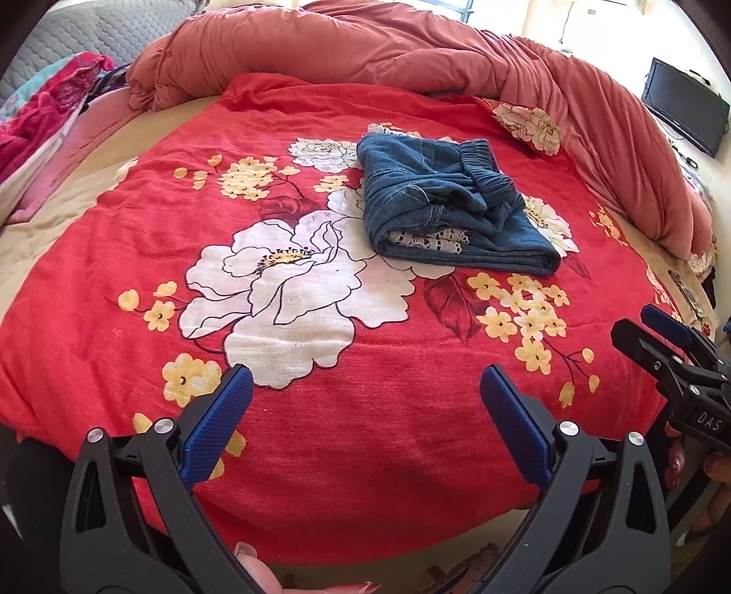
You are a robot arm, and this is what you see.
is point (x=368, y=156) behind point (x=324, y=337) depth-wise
Yep.
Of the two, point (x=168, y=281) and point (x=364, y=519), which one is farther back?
point (x=168, y=281)
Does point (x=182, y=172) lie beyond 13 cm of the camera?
Yep.
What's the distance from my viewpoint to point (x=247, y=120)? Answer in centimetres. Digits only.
37.2
